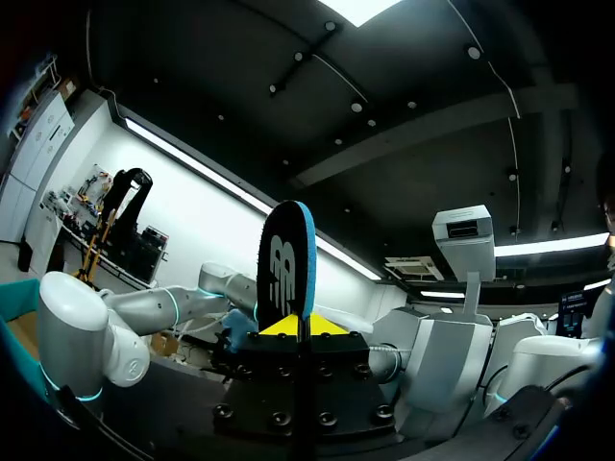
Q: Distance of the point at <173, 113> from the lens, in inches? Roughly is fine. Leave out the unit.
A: 87
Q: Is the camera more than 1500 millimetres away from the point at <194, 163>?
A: yes
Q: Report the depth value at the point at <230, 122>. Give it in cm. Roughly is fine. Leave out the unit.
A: 271
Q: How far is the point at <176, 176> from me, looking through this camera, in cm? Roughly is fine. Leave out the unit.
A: 262
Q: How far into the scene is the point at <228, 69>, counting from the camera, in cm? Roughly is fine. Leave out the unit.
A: 177
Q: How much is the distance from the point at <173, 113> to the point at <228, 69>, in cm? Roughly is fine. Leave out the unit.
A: 119
